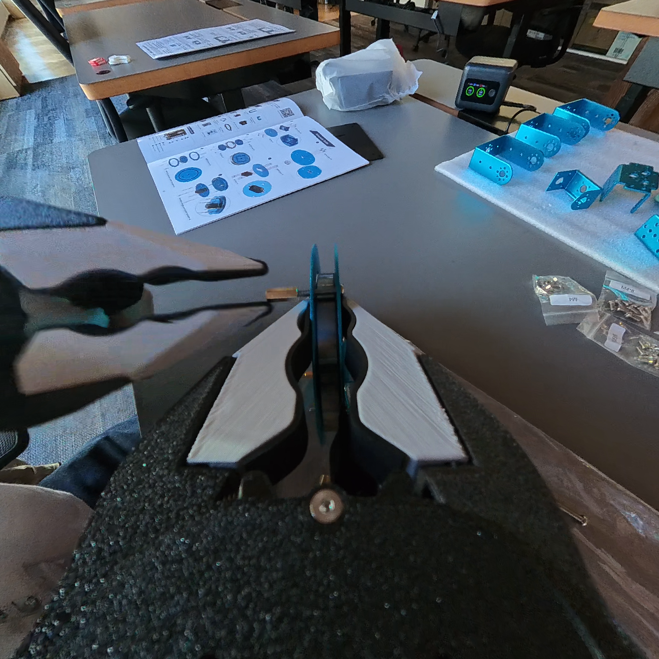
I want to know how far pixel 244,169 is from the camera.

Around 41.4 cm.

Who is nearer to the camera, pixel 158,121 or pixel 653,590?

Pixel 653,590.

How long would a straight line from pixel 254,427 to pixel 158,121 be?

Around 149.8 cm.

Distance from camera: which is greater, pixel 631,5 or pixel 600,160?

Pixel 631,5.

From this vantage point, how far off is pixel 254,427?

Around 7.1 cm.

Find the distance between pixel 100,88 and the camera.

Around 69.3 cm.

Pixel 244,169 and pixel 653,590: distance?

Around 55.2 cm.

What's the spatial distance between pixel 631,5 and pixel 600,160?

Around 96.8 cm.

